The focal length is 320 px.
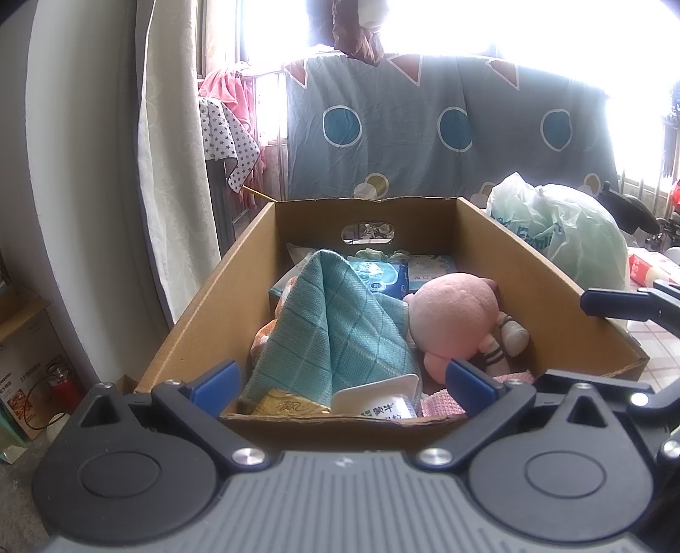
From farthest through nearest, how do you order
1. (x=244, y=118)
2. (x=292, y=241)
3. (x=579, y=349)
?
(x=244, y=118) > (x=292, y=241) > (x=579, y=349)

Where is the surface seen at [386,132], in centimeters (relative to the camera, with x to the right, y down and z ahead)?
(25.4, -83.6, 150.4)

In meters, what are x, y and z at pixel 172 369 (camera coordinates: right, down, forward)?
(-0.086, 0.040, 0.146)

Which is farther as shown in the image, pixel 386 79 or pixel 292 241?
pixel 386 79

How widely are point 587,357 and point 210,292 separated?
25.6 centimetres

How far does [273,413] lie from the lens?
208mm

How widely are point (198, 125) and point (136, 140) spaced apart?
0.295 meters

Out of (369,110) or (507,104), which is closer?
(507,104)

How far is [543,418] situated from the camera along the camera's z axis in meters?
0.072

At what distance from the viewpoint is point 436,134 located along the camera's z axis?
1396 millimetres

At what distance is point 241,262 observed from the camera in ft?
0.860

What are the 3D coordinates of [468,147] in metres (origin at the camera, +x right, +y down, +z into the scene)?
(0.638, -0.712, 1.360)

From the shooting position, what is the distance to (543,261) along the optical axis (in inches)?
8.52

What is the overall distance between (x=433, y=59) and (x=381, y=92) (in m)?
0.338

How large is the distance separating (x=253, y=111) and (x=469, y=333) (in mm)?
2225

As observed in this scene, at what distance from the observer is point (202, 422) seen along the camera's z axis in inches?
2.73

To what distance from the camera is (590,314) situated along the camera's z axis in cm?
15.1

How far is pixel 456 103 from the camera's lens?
1.286m

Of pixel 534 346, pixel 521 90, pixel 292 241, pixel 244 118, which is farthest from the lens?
pixel 244 118

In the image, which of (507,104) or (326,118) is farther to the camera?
(326,118)

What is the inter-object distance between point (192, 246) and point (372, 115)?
3.868ft

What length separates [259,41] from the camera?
2.058 meters

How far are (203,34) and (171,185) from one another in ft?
8.813
